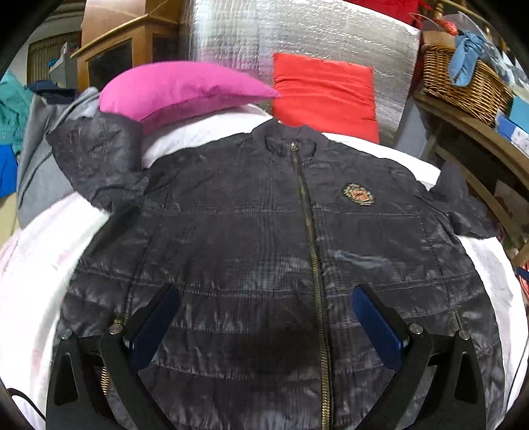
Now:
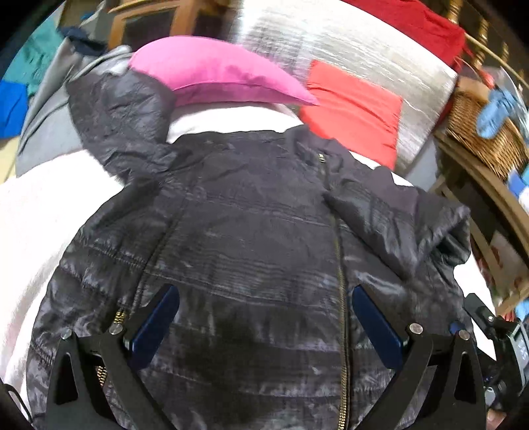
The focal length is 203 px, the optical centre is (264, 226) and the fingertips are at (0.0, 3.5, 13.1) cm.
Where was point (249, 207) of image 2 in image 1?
[220, 210]
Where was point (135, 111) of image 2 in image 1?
[109, 149]
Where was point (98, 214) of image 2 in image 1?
[92, 244]
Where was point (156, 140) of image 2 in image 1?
[130, 170]
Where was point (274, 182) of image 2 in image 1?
[244, 181]
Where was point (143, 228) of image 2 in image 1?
[129, 247]
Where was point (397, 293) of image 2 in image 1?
[381, 265]
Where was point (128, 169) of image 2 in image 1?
[111, 201]
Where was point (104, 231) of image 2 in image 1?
[98, 256]
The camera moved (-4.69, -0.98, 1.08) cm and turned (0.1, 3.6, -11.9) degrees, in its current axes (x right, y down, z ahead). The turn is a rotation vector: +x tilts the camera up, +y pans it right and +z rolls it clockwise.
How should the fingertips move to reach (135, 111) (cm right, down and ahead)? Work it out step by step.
Same point in image 1: (109, 149)
Lens distortion: too large to triangulate
Depth: about 19.9 cm
Right of the camera: about -17.3 cm
Down from the camera: about -15.4 cm
From the fingertips = (right, down, depth) - fingertips = (-17.3, -15.4, 19.9) - (0.0, 3.5, 13.1) = (-17.3, -18.9, 6.8) cm
Between the fingers? no
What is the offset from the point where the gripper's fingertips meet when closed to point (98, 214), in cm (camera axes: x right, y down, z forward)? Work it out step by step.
Same point in image 1: (92, 244)
Lens distortion: too large to triangulate
Depth: about 14.1 cm
Right of the camera: about -15.3 cm
Down from the camera: about -1.1 cm
From the fingertips = (right, down, depth) - fingertips = (-15.3, -1.1, 14.1) - (0.0, 3.5, 13.1) = (-15.3, -4.6, 1.0) cm
Between the fingers? no
